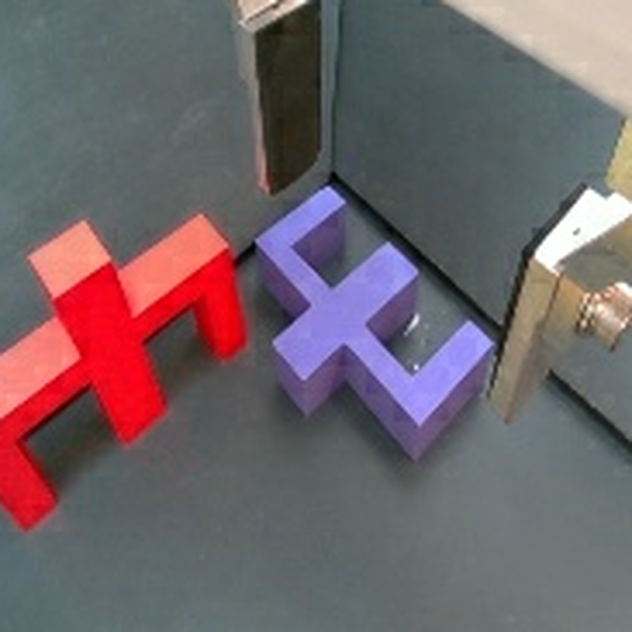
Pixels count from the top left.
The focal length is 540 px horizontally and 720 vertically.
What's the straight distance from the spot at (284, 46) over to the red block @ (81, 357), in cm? approx. 18.9 cm
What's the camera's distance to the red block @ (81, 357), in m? approx. 0.289 m
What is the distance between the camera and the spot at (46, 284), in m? approx. 0.268 m
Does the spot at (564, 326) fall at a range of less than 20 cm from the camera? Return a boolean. true
